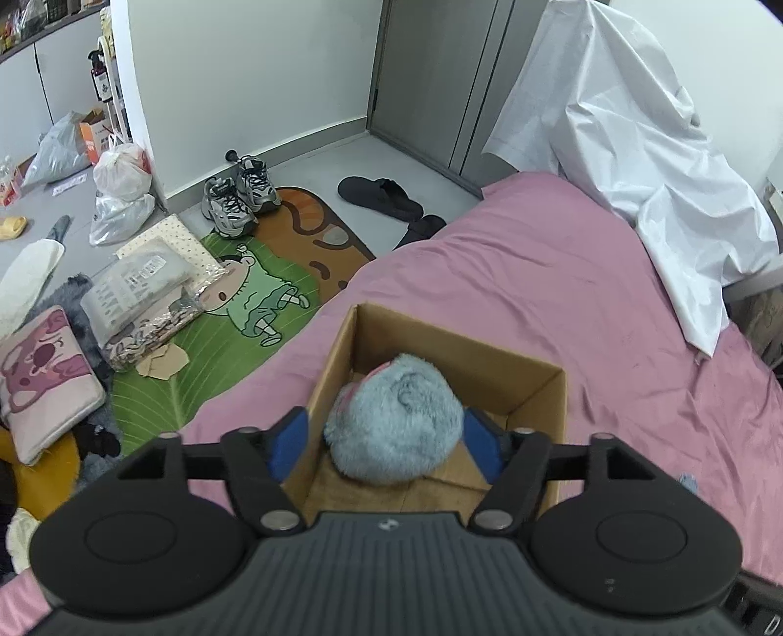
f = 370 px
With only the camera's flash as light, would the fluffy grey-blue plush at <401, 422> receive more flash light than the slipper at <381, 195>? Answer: yes
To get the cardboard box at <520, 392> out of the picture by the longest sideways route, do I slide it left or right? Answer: left
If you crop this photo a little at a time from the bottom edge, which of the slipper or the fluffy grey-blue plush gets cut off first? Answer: the fluffy grey-blue plush
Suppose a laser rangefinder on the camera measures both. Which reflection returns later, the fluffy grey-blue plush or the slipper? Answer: the slipper
